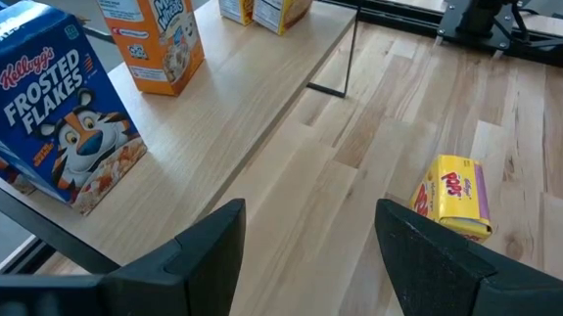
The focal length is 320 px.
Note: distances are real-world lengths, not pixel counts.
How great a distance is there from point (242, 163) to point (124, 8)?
0.15m

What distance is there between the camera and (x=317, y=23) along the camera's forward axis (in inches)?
15.60

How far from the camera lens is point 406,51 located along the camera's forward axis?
0.61 metres

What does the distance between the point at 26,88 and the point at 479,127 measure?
535 mm

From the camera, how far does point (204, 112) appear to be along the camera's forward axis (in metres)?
0.30

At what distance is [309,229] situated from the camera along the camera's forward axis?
38.4 centimetres

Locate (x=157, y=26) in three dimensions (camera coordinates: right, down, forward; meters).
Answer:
(-0.103, -0.109, 0.263)

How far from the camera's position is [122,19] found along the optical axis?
0.26m

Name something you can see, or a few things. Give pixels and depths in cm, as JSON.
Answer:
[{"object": "loose yellow box", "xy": [459, 196], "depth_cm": 25.9}]

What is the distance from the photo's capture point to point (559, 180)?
0.41 meters

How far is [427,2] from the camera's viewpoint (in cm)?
70.5

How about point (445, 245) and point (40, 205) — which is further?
point (40, 205)

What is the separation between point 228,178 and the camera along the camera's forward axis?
256 mm

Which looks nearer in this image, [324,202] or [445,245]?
[445,245]

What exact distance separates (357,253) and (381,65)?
0.37 meters

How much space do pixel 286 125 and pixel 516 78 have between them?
0.42m

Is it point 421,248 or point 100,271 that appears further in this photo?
point 100,271

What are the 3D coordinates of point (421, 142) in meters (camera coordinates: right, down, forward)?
(0.206, -0.023, 0.462)
